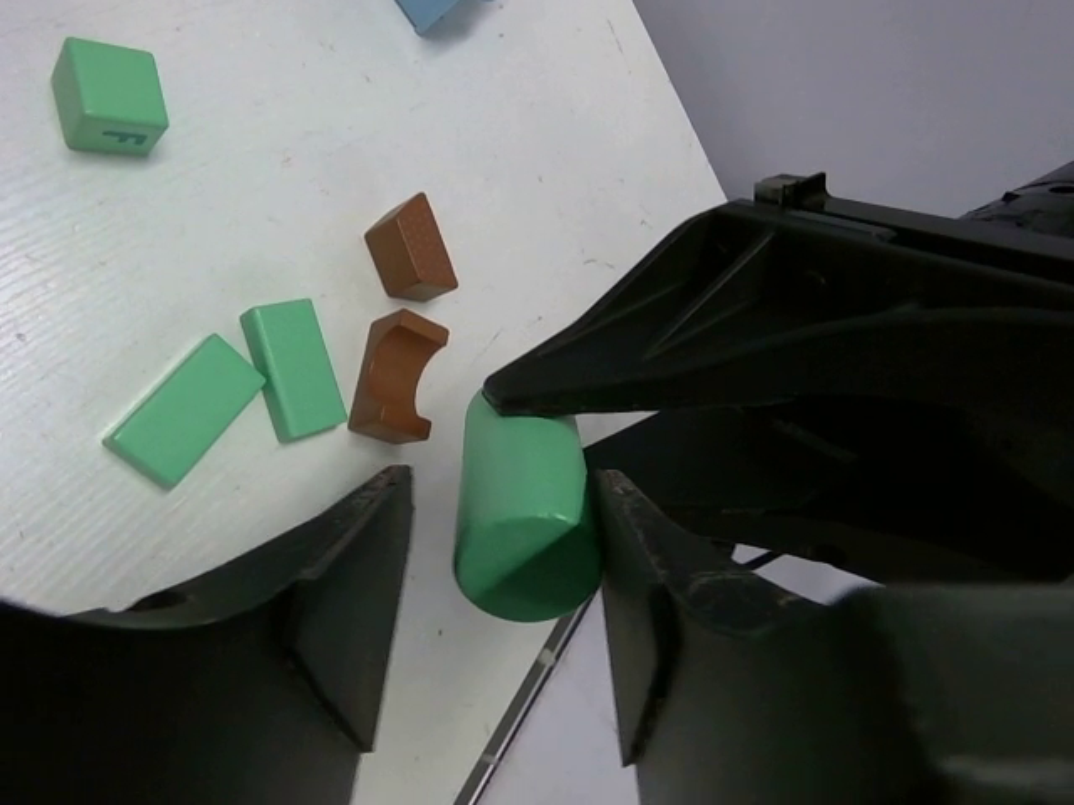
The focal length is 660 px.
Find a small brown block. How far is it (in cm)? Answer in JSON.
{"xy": [405, 242], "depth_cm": 32.6}
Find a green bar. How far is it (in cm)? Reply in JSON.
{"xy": [286, 339], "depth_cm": 29.2}
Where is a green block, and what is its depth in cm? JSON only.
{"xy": [177, 423], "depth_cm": 25.6}
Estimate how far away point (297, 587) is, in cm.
8.1
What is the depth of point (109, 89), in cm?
24.1
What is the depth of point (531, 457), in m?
0.14
